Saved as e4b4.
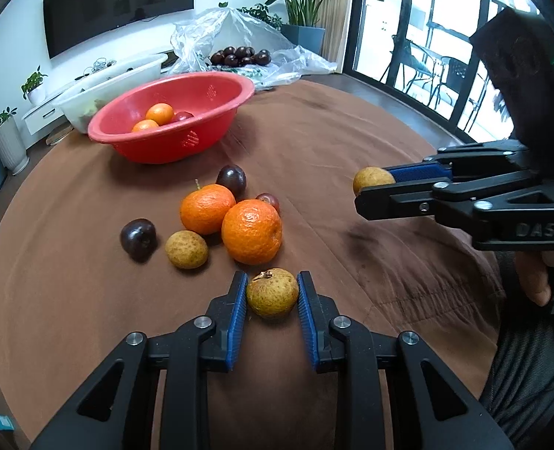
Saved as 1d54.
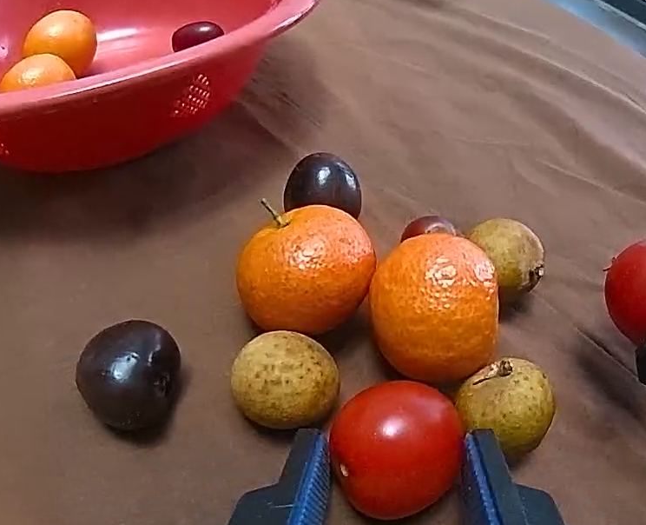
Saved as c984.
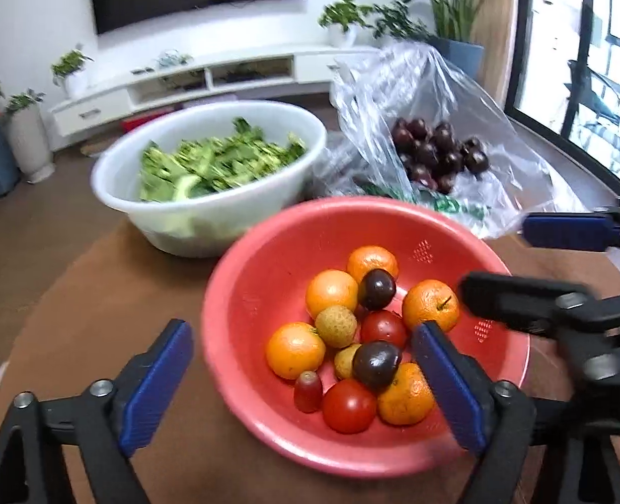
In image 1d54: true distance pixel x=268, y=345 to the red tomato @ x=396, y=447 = 0.04 metres
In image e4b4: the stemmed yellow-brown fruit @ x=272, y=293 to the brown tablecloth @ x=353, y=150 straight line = 0.20 metres
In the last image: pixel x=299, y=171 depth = 0.23 metres
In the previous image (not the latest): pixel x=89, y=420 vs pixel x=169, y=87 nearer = pixel x=89, y=420
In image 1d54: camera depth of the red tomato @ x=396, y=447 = 0.11 metres
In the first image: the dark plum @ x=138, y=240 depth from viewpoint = 0.13 metres
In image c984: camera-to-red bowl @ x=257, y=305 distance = 0.20 metres
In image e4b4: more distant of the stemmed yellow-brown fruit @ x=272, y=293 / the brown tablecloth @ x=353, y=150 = the brown tablecloth
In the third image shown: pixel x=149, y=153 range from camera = 0.32 metres
